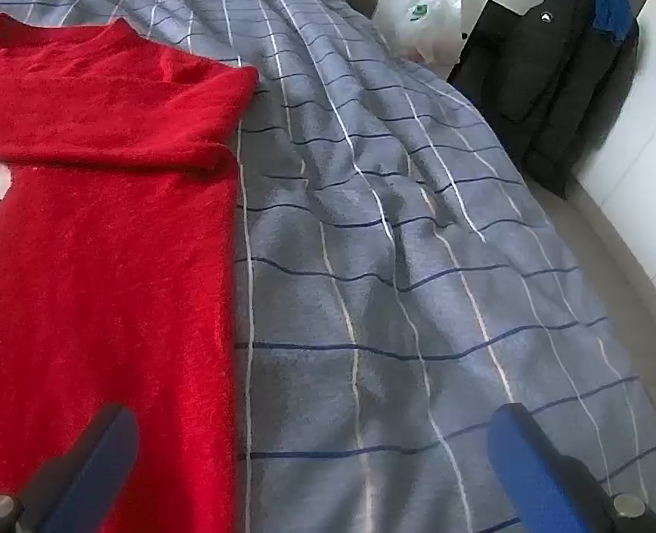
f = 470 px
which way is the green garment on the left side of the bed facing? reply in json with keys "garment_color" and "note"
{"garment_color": "red", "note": "the garment on the left is red, not green; its neckline is toward the top of the photo"}
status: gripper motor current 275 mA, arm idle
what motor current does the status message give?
275 mA
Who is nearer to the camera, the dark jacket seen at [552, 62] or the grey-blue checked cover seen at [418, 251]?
grey-blue checked cover
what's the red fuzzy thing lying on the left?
a red sweater, folded
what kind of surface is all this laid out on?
it's a bed with a wrinkled grey-blue cover that has a grid of light and dark lines.
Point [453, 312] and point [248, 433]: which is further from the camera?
point [453, 312]
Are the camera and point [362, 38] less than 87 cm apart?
yes
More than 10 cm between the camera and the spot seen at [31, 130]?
yes
